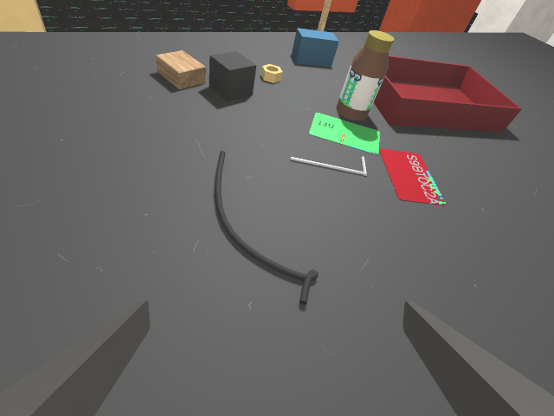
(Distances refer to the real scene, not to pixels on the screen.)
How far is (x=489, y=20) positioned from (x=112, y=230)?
162.9 centimetres

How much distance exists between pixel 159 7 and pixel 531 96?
250.5 centimetres

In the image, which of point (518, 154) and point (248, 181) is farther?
point (518, 154)

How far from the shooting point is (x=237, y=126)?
36.2cm

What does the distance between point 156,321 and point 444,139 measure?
41.3 cm

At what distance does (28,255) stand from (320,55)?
463 mm

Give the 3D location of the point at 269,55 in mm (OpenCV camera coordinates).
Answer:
(-12, -242, 508)

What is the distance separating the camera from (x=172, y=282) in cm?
22.2

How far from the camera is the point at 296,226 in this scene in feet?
0.909

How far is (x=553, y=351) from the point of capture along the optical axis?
0.240 metres

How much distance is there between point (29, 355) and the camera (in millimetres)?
178

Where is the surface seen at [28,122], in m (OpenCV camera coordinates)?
(-0.237, -0.081, 0.303)

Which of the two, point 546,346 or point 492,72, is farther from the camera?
point 492,72

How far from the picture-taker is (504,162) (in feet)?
1.366

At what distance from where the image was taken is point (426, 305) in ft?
0.810

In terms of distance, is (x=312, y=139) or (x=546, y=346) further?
(x=312, y=139)

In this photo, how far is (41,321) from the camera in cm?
19.0
